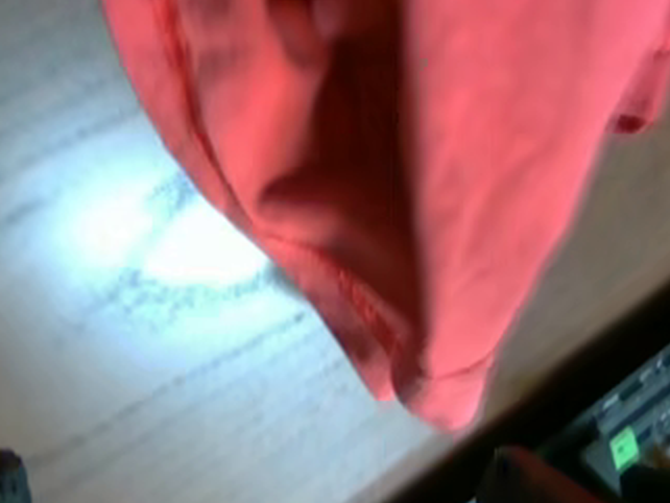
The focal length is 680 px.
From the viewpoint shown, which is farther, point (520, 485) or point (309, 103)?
point (309, 103)

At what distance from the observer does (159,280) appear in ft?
0.636

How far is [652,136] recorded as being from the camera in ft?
0.899

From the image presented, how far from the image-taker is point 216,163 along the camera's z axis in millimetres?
179

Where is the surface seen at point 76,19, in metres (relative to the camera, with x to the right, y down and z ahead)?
(-0.061, -0.055, 0.153)

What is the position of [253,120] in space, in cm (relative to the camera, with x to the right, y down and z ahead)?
(-2.2, -3.4, 17.5)

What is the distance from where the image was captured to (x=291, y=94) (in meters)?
0.175

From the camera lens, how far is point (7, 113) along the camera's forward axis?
15.4 cm

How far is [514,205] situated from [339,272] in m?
0.055

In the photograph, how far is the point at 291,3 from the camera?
0.165 m

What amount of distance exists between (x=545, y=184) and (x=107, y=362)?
13.1 centimetres

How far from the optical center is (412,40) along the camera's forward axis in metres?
0.141

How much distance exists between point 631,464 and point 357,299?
0.704ft

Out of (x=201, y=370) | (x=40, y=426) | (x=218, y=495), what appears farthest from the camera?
(x=218, y=495)

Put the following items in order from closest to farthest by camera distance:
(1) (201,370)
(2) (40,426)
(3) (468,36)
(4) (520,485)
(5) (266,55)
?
1. (4) (520,485)
2. (3) (468,36)
3. (5) (266,55)
4. (2) (40,426)
5. (1) (201,370)

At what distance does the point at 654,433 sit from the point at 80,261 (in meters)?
0.284

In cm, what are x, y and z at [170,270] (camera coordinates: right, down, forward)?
(-4.8, 0.5, 19.4)

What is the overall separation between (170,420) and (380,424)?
0.292 feet

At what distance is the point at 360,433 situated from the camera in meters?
0.266

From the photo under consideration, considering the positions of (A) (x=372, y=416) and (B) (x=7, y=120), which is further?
(A) (x=372, y=416)

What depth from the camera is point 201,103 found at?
0.167m

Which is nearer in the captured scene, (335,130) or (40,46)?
(40,46)

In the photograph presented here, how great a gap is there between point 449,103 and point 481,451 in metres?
0.207
